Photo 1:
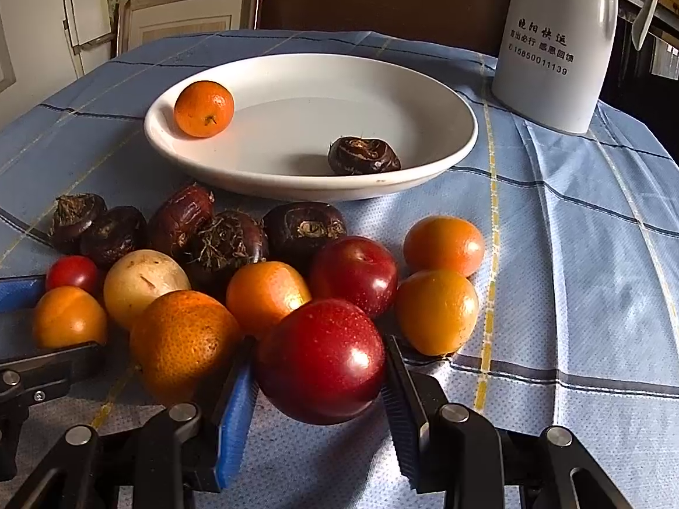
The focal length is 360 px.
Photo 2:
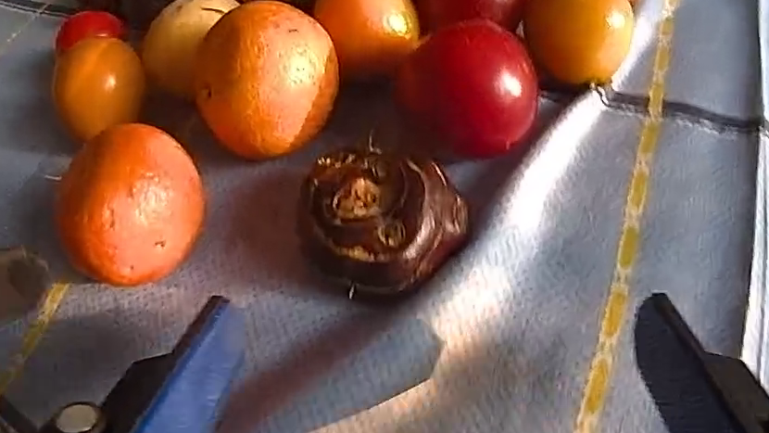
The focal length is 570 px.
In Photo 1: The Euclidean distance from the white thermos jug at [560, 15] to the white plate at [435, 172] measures 28.2 centimetres.
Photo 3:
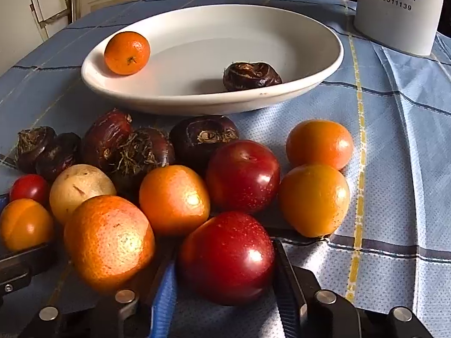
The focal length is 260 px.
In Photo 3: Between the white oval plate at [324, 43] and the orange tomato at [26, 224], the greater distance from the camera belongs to the white oval plate.
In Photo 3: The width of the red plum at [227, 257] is 3.9 centimetres.
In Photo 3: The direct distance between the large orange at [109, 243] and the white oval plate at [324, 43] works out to 25.5 centimetres.
